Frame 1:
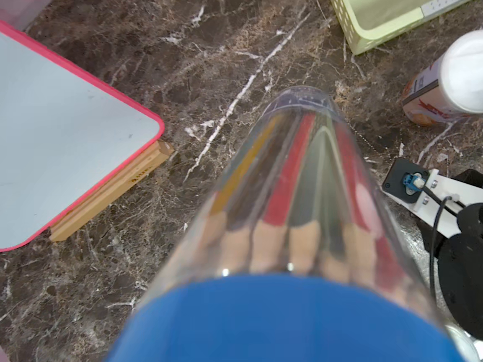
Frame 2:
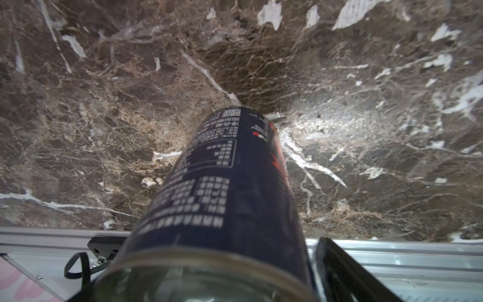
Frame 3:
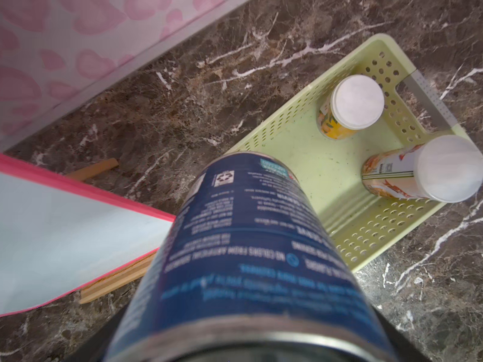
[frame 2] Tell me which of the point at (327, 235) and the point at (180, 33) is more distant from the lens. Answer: point at (327, 235)
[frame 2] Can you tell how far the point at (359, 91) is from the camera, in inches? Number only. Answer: 4.6
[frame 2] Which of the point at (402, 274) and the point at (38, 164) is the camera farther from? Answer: point at (402, 274)
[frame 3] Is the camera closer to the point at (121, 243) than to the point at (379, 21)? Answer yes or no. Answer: Yes
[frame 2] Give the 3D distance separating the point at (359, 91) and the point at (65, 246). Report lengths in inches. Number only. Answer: 16.5
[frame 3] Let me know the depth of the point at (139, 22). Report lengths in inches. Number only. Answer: 13.1
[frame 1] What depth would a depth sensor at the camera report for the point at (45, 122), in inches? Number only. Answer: 11.1
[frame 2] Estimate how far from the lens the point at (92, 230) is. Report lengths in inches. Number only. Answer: 9.2
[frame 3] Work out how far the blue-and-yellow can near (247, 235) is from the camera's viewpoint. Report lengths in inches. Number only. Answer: 2.4
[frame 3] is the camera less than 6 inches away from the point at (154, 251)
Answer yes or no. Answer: No
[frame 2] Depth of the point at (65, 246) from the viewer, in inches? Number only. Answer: 10.3
